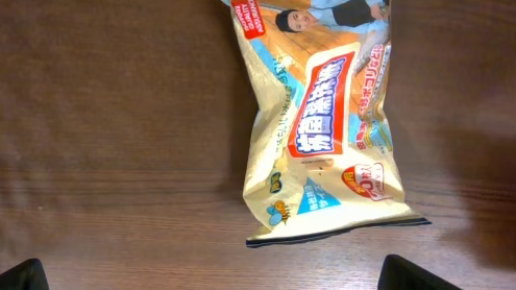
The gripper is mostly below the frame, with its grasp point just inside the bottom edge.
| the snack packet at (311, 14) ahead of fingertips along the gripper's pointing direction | 173 mm. |
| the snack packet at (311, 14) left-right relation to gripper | Right. |
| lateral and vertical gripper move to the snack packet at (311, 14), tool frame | 64 mm right and 58 mm up. |
